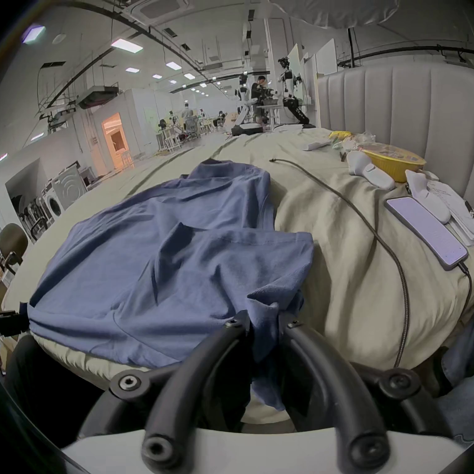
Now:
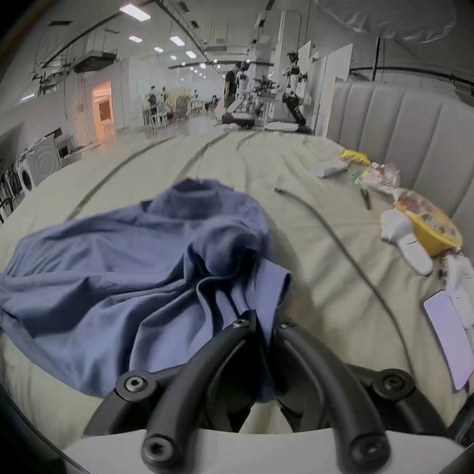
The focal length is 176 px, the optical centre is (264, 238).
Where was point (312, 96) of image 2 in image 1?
[311, 95]
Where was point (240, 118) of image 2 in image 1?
[248, 128]
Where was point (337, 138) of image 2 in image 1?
[329, 126]
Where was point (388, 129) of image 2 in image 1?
[361, 105]
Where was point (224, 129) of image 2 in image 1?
[234, 138]
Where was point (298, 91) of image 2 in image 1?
[296, 94]
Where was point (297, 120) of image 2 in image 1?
[300, 120]
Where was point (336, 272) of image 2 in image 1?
[306, 187]
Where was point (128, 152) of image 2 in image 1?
[157, 163]
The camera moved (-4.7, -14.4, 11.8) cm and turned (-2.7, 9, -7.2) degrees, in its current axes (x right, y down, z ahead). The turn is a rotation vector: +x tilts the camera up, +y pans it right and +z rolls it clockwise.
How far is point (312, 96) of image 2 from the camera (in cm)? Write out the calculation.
Match in image 1: (311, 95)
Lens distortion: too large to triangulate
Depth: about 262.6 cm
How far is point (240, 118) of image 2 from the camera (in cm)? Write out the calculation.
Match in image 1: (248, 128)
Lens distortion: too large to triangulate
Depth: about 303.2 cm
